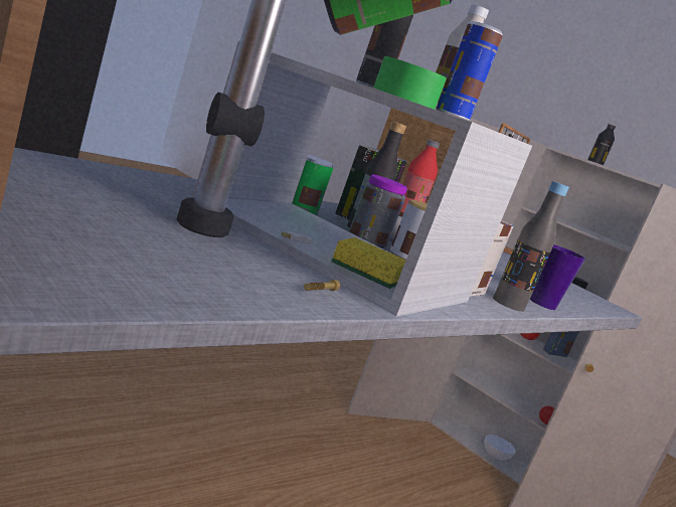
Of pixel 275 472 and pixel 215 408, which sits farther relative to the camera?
pixel 215 408

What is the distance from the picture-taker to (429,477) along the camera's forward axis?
2365 mm

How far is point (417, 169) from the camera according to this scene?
153.9 centimetres

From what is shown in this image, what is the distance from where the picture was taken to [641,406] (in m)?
2.170

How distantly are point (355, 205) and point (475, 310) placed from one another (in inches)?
15.24

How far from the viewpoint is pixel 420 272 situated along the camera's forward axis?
35.02 inches

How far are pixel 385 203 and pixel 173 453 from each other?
1.201 metres

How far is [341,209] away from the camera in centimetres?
142.6

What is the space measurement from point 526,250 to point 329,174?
420 mm

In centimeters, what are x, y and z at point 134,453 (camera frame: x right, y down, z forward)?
(-60.1, 58.9, 193.1)

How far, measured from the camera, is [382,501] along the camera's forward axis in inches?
83.67

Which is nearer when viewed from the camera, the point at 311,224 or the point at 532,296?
the point at 311,224

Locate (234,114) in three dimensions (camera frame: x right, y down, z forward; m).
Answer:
(-0.142, -0.192, 0.902)

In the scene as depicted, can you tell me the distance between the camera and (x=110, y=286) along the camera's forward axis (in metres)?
0.660

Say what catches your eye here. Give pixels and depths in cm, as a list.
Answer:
- cup (556, 277): 123.3 cm
- sponge (368, 262): 95.0 cm
- bottle (531, 252): 112.7 cm
- bolt (327, 286): 87.7 cm

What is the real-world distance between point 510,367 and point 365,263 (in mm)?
1993

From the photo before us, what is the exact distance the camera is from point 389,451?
8.032 ft

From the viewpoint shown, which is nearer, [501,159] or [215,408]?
[501,159]
